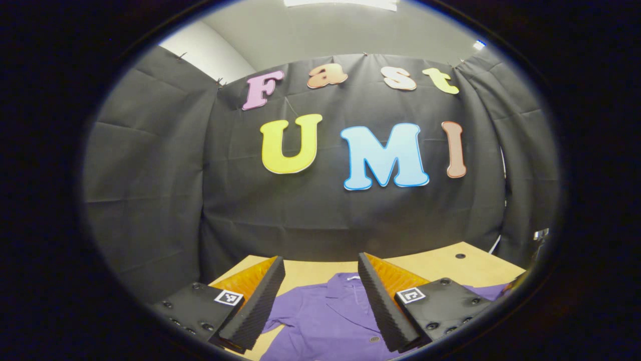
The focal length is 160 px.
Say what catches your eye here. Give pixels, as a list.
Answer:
- flat purple knit garment (325,321)

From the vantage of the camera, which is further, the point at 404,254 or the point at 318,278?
the point at 404,254

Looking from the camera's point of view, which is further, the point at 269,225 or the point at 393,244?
the point at 269,225

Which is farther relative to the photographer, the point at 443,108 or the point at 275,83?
the point at 275,83

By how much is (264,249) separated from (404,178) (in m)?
0.83

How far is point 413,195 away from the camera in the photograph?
65.2 centimetres

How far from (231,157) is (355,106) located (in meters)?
0.80

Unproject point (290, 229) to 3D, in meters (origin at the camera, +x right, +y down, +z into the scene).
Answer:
(-0.151, 0.254, 0.759)

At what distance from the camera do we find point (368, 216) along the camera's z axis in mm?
684

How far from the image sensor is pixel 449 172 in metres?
0.61

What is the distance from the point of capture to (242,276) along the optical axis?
0.10 metres

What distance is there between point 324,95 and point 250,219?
35.81 inches

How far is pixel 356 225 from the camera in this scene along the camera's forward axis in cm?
69.4

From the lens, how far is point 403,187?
657mm

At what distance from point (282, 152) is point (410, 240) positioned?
83.8 cm

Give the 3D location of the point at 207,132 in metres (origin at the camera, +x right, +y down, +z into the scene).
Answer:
(-0.885, -0.460, 0.964)

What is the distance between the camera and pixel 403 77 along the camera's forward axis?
650 mm

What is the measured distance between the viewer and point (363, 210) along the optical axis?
2.263 feet
